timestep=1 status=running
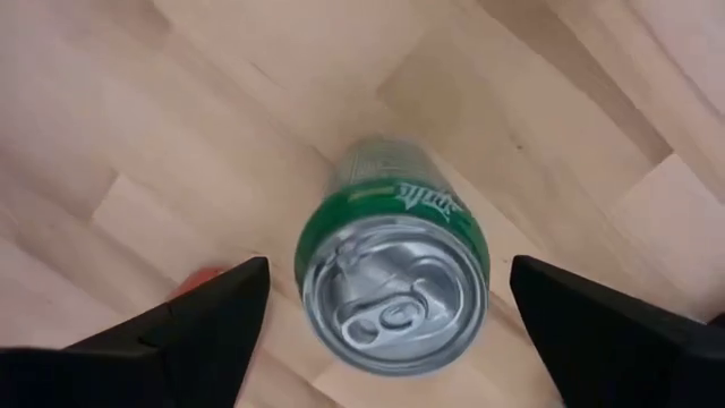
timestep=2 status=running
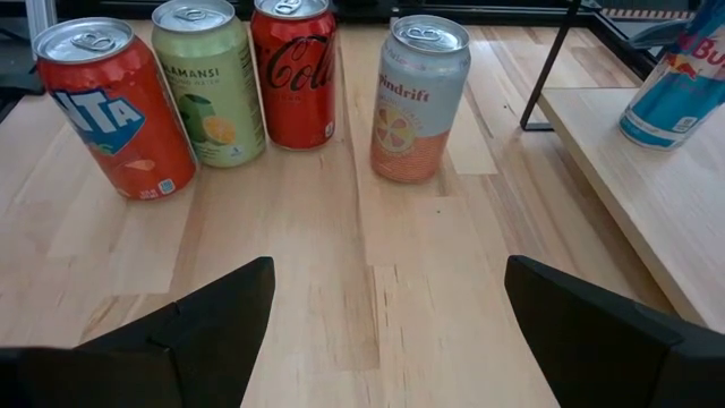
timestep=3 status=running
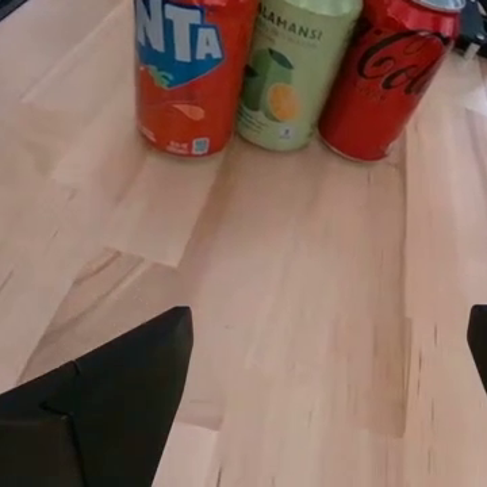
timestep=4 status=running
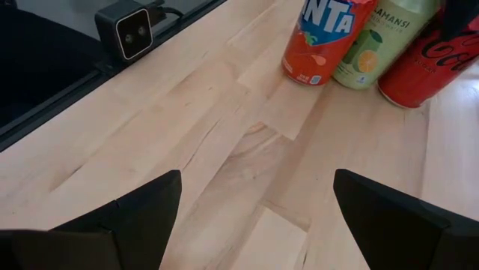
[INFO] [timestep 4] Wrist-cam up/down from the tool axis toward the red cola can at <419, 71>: Up
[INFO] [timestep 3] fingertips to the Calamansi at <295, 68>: Left: 1.0 cm, up: 6.4 cm, forward: 19.4 cm
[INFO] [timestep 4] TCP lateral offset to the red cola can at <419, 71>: Right: 19.6 cm
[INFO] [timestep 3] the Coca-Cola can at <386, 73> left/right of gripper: Right
